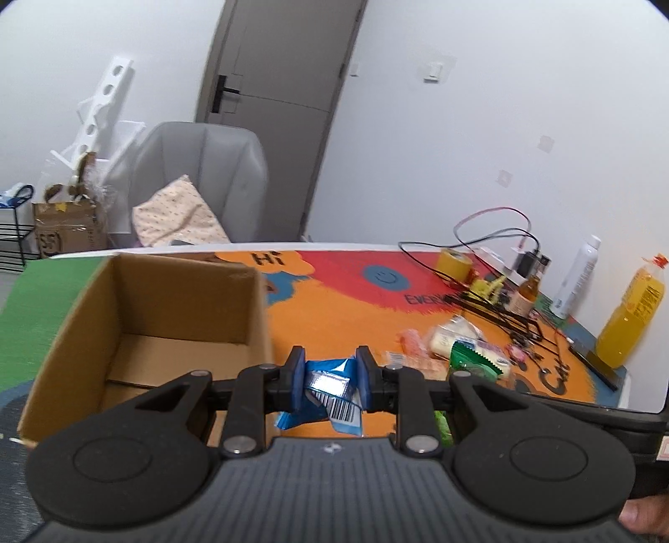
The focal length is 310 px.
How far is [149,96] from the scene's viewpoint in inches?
52.02

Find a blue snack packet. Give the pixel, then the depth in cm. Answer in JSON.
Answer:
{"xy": [328, 386], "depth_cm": 12.7}

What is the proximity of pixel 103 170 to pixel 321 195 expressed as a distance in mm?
1400

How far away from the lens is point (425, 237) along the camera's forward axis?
1.272 metres

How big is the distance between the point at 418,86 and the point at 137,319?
1473mm

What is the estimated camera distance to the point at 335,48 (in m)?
1.624

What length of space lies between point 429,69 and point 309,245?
1151 millimetres

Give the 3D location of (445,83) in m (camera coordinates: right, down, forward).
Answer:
(0.486, -0.843, 1.085)

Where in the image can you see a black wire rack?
(509,319)

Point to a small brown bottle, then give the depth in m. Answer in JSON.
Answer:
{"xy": [527, 294], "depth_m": 0.564}

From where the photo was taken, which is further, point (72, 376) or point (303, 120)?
point (303, 120)

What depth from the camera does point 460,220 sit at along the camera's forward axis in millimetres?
1107

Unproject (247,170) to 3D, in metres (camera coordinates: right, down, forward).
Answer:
(-0.281, -0.365, 0.974)

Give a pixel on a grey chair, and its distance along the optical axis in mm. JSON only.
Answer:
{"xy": [200, 179], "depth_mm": 979}

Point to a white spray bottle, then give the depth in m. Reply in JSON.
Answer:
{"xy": [575, 277], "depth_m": 0.623}

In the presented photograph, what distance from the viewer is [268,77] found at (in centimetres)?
158.0

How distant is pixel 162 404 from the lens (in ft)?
0.259

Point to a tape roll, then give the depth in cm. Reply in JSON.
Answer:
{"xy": [453, 262], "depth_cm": 64.1}

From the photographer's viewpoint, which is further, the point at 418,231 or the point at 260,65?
the point at 260,65

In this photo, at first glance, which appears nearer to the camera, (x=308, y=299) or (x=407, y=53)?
(x=308, y=299)

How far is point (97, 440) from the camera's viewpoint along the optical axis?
4.9cm

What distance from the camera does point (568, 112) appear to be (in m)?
0.659

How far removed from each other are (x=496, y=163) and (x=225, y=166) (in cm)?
94.8
